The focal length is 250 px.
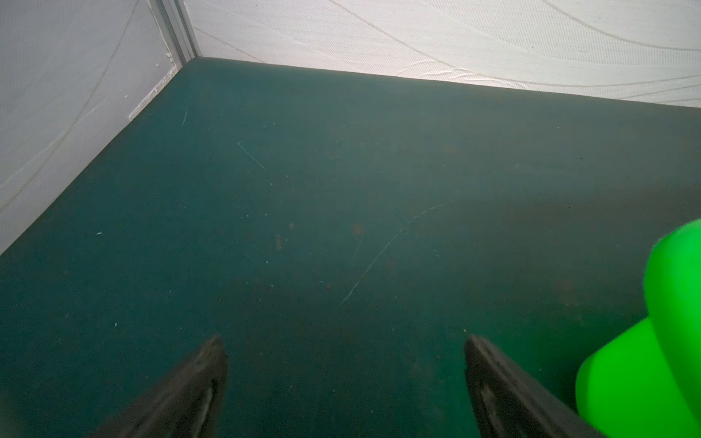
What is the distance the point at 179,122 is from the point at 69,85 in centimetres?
11.4

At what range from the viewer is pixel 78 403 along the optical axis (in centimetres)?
12.9

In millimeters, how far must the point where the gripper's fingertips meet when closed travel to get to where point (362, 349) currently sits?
62

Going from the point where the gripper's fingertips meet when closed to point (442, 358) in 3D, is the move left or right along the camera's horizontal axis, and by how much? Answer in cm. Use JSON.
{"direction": "right", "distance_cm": 5.8}

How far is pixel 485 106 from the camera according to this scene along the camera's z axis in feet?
1.10

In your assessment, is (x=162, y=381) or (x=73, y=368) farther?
(x=73, y=368)

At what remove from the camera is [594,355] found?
0.470ft

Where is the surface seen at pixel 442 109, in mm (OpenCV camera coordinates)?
(126, -125, 323)

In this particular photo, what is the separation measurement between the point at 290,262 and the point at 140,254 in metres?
0.11

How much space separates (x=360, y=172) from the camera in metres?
0.24

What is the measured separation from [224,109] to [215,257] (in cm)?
19.1

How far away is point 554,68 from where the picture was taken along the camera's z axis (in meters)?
0.35

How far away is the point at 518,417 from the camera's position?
68 mm

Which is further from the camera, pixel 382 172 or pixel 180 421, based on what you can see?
pixel 382 172

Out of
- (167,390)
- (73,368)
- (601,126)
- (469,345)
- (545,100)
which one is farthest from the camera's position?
(545,100)

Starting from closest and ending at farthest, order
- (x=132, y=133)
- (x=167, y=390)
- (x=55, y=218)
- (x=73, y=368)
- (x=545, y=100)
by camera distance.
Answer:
(x=167, y=390) → (x=73, y=368) → (x=55, y=218) → (x=132, y=133) → (x=545, y=100)

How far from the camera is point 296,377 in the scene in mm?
140

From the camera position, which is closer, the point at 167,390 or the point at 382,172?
the point at 167,390

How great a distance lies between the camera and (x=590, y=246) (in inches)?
8.06

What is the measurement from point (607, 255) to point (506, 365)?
205 mm

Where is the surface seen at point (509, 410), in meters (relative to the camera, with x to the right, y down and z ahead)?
(0.049, 0.056, 0.074)

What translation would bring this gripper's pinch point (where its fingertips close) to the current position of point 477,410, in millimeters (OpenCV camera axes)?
(47, 16, -8)

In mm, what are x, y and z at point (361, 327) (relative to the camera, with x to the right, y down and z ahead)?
(9, 69, 156)

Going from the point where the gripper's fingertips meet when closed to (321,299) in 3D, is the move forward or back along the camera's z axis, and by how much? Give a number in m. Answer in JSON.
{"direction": "forward", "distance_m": 0.071}

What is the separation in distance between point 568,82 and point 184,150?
0.52 meters

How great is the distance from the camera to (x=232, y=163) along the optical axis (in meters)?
0.24

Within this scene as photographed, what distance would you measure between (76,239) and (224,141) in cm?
13.8
